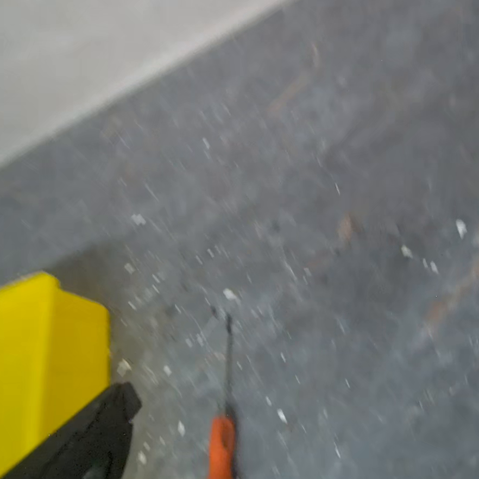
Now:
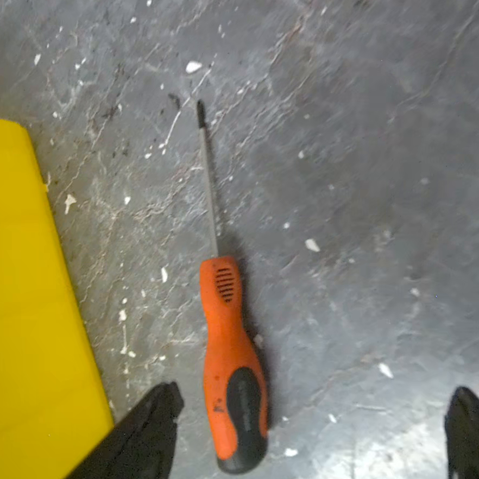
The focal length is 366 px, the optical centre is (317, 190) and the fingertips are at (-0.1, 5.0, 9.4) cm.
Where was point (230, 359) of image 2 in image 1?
out of view
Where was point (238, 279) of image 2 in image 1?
[233, 434]
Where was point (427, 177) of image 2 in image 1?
[348, 381]
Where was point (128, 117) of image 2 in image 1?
[181, 316]
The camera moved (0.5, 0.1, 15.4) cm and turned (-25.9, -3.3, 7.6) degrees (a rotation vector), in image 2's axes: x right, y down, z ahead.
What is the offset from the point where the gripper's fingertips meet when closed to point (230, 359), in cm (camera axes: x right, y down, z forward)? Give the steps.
In image 1: out of view, so can't triangulate
Depth ≈ 15.3 cm
Right of the camera ≈ -3.6 cm
Down from the camera ≈ 6.6 cm
From the fingertips = (right, down, depth) − fingertips = (-3.6, 6.6, 15.3) − (-0.1, 5.0, 9.4) = (-3.5, 1.6, 5.9) cm
Between the fingers? no
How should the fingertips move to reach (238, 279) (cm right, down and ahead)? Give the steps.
In image 1: (233, 434)
Lens distortion: small, but non-square pixels can throw off triangulation
Depth ≈ 16.6 cm
Right of the camera ≈ -3.6 cm
Down from the camera ≈ 3.8 cm
From the fingertips = (right, down, depth) − fingertips = (-3.6, 3.8, 16.6) − (-0.1, 5.0, 9.4) = (-3.5, -1.2, 7.2) cm
Between the fingers? no
